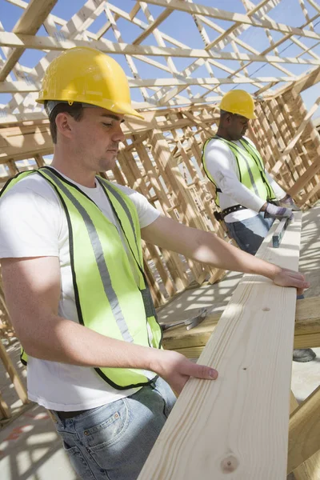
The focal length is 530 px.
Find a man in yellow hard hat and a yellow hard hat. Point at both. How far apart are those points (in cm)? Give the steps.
Man in yellow hard hat: at (246, 181), depth: about 331.4 cm
Yellow hard hat: at (87, 81), depth: about 164.7 cm
Offset in the image plane: about 76.6 cm
Depth offset = 331.4 - 164.7 = 166.7 cm
Distance = sqrt(offset in the image plane^2 + depth offset^2) = sqrt(76.6^2 + 166.7^2) = 183.5 cm
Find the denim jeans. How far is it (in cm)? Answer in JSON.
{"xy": [117, 434], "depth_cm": 145.6}
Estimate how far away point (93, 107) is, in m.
1.642
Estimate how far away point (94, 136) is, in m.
1.624
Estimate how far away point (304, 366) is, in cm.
307.7
